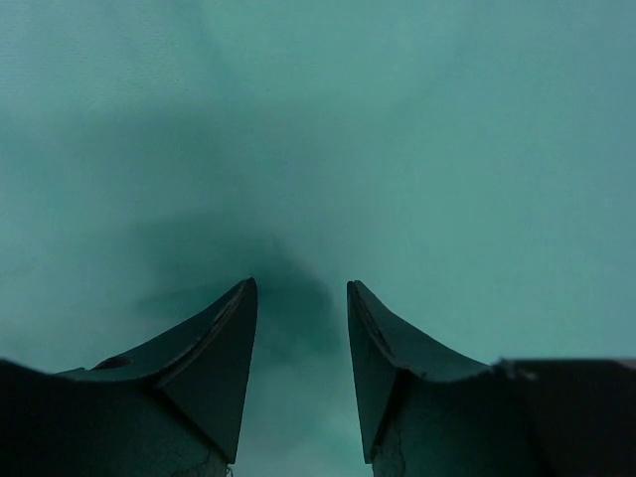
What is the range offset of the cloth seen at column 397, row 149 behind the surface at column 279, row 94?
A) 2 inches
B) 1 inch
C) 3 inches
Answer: B
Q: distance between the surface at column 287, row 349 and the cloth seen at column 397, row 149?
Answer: 4 inches
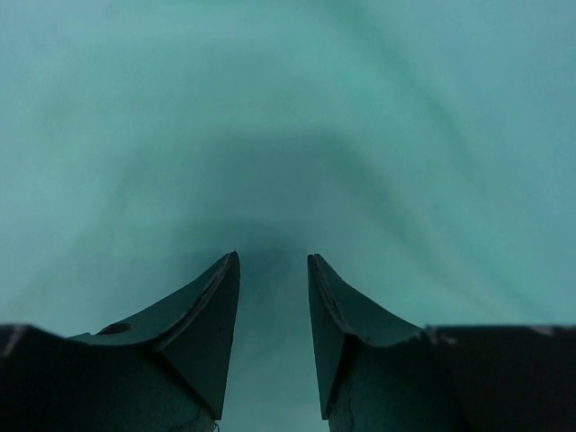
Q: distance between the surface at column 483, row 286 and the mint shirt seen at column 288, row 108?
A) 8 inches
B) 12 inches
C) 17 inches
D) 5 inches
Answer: D
